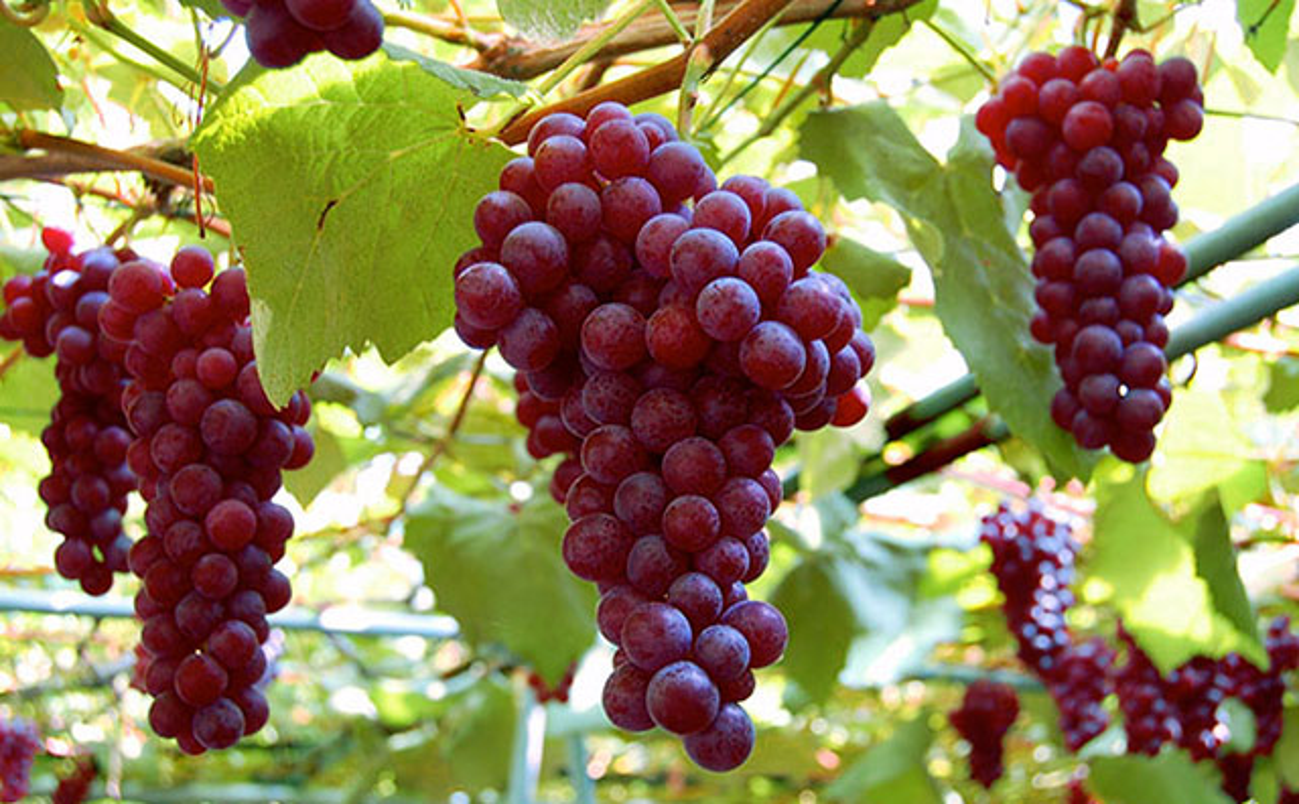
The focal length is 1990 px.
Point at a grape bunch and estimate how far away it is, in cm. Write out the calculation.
Position in the image: (662, 390)
Endpoints: (613, 104), (723, 768)
Size in pixels = sqrt((723 - 613)^2 + (768 - 104)^2) = 673 px
Actual size ≈ 18.6 cm
Distance = focal length * actual size / size in pixels = 1990 * 18.6 / 673 = 55.0 cm
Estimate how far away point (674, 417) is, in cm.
54.6
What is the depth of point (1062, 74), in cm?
73.8
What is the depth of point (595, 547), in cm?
54.6
